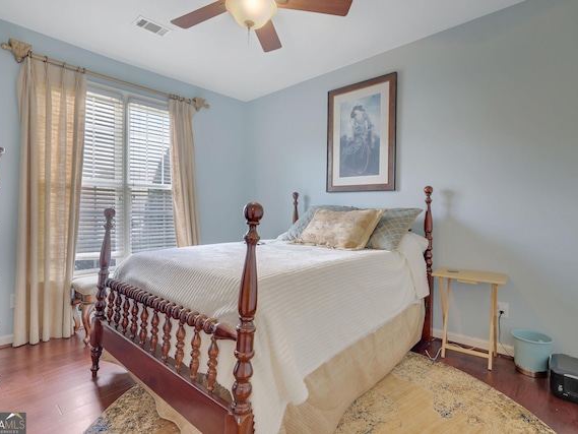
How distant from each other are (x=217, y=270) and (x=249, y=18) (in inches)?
59.0

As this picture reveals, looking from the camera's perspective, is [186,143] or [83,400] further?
[186,143]

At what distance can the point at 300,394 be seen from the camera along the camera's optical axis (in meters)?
1.20

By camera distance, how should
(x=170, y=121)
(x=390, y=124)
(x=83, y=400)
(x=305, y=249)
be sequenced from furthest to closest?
(x=170, y=121)
(x=390, y=124)
(x=305, y=249)
(x=83, y=400)

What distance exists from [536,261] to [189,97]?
3793 millimetres

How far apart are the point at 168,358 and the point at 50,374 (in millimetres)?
1177

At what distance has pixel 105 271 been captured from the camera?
6.66 feet

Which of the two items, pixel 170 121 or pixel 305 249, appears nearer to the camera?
pixel 305 249

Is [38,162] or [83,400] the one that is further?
[38,162]

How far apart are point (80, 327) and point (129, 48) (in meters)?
2.65

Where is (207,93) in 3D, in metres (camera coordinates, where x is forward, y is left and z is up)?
(3.94, 1.03, 1.58)

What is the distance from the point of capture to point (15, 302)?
2.50m

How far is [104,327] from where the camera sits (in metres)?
1.97

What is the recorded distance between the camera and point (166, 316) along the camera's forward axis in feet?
4.86

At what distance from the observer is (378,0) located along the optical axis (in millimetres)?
2249

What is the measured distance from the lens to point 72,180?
9.12 ft

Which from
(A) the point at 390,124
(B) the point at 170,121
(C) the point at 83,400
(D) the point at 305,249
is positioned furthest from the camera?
(B) the point at 170,121

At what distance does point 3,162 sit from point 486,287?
4.01 meters

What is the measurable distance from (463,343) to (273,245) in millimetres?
1773

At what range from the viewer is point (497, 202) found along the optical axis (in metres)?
2.42

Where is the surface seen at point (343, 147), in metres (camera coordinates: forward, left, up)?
(3.30, -0.58, 0.73)

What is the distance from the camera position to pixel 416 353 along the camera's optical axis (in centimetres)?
246

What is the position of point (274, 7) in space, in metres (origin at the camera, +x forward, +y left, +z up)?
(1.83, 0.08, 1.23)
